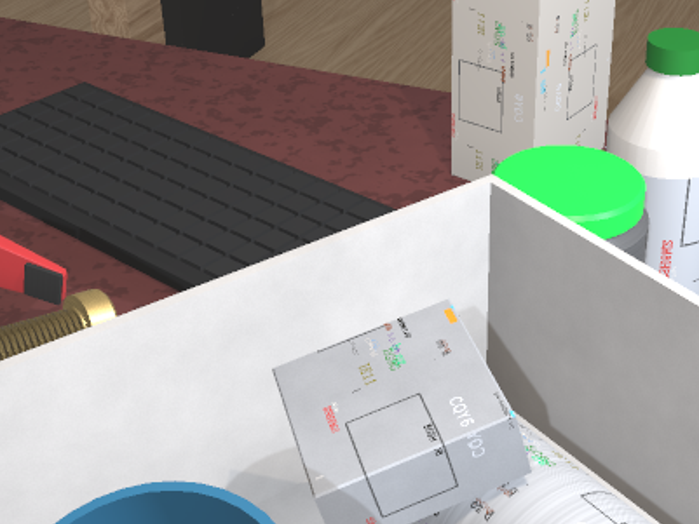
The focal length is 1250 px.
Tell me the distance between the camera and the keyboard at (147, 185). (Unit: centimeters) The range from the camera to the keyboard at (147, 185) is 77.8 centimeters.
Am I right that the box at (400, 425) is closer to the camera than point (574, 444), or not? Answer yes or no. Yes.
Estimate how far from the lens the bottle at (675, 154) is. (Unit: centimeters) The bottle at (675, 154) lies at roughly 60.1 centimeters from the camera.
